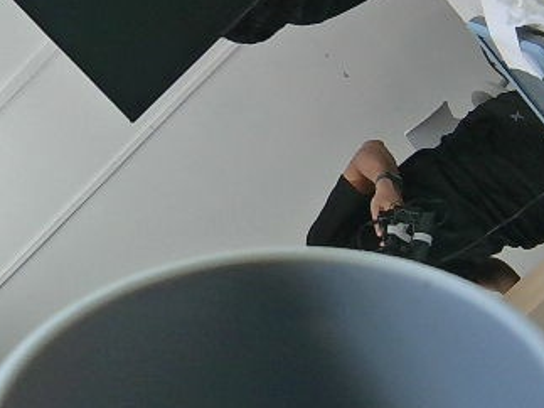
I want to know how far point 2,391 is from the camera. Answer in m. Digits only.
0.110
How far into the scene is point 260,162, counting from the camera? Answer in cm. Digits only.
271.8
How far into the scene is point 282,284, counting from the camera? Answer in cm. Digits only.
14.2
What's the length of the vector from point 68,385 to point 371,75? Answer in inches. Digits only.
103.4
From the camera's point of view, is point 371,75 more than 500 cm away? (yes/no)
no
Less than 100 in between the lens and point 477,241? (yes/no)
yes
